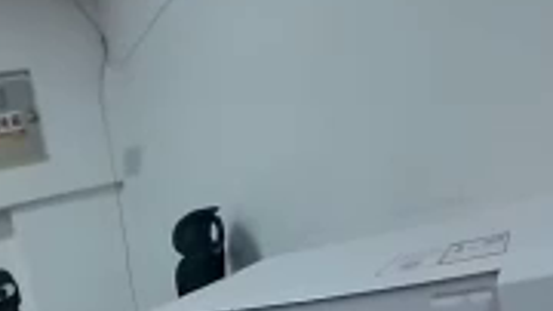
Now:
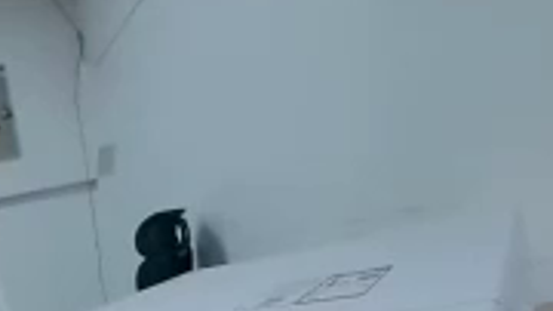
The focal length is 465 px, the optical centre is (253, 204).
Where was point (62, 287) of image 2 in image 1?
[94, 288]
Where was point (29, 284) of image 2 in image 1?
[59, 285]
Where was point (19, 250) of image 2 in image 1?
[49, 252]
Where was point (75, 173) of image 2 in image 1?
[102, 175]
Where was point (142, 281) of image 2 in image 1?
[185, 277]
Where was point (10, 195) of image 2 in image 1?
[38, 198]
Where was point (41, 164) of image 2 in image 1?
[68, 167]
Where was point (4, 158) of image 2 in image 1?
[31, 161]
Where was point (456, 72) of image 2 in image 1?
[496, 66]
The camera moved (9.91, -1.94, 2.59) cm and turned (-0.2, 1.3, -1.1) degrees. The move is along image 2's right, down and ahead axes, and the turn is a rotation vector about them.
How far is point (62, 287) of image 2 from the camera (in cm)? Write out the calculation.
Same point in image 1: (94, 288)
Lens distortion: too large to triangulate
Depth ≈ 264.6 cm
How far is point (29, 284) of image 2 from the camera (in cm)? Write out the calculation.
Same point in image 1: (59, 285)
Lens distortion: too large to triangulate
Depth ≈ 254.8 cm
